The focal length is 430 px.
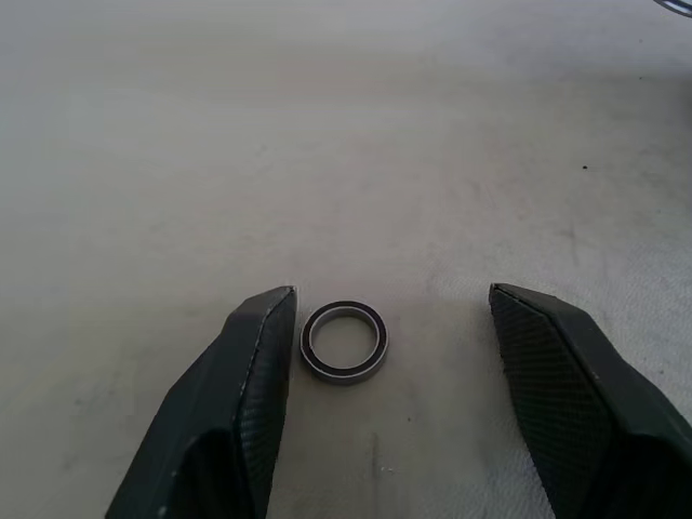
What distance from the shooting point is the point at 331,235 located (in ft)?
0.411

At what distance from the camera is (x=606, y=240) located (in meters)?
0.123

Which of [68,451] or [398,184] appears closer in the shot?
[68,451]

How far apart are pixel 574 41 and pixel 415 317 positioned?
0.182 m

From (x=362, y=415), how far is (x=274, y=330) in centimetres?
2.7

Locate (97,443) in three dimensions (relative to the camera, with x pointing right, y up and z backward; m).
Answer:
(-0.051, -0.037, -0.087)

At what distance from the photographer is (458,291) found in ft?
0.368

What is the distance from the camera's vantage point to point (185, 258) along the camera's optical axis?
12.0 centimetres

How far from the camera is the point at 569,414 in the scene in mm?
68

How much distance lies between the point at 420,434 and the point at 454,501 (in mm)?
14

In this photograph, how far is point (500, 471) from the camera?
0.082 meters

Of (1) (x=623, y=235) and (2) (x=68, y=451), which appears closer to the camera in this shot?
(2) (x=68, y=451)

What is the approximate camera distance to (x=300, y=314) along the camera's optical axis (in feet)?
0.355

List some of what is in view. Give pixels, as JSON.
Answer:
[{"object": "small black-and-silver ring", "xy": [344, 341]}]

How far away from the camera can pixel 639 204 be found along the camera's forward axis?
131 mm

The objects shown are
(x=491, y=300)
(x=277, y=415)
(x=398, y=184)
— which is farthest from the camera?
(x=398, y=184)

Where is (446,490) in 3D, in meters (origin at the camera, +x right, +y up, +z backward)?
(0.019, -0.044, -0.081)
